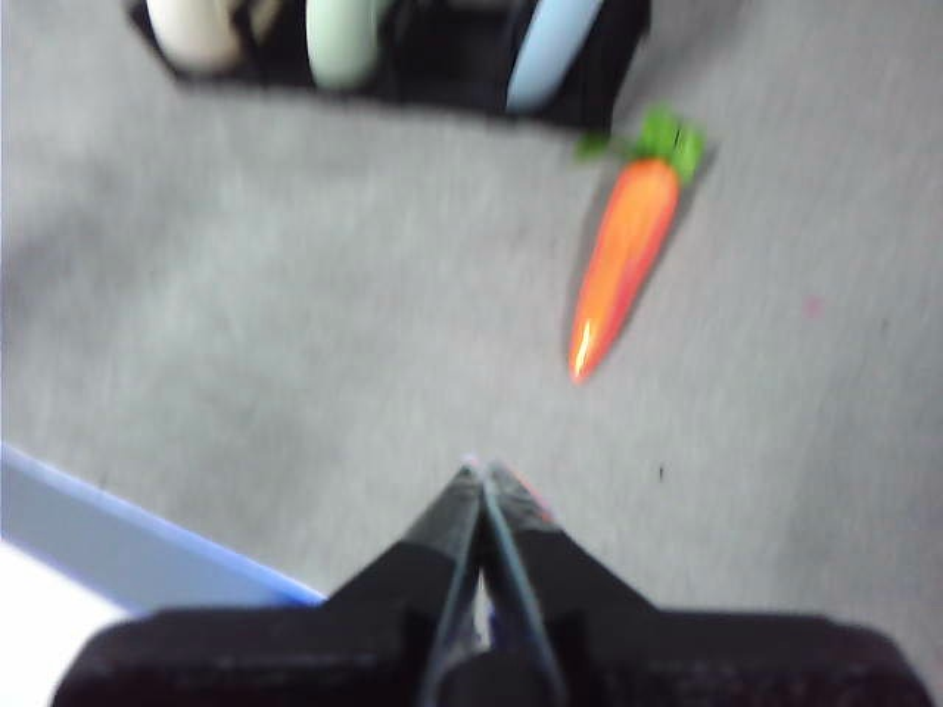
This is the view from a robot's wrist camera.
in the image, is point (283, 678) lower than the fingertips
yes

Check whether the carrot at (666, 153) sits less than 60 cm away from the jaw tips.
yes

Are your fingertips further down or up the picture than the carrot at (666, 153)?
down

